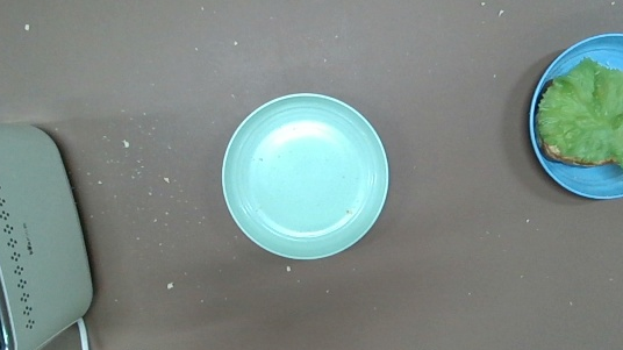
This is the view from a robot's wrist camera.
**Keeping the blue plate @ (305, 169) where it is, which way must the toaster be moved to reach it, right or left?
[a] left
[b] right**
[b]

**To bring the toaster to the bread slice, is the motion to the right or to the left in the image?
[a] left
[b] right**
[b]

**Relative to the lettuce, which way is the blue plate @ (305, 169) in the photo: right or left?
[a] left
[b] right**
[a]

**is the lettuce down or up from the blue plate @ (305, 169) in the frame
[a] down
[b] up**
[b]

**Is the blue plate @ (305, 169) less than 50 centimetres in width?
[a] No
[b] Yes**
[b]

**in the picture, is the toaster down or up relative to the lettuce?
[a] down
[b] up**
[a]

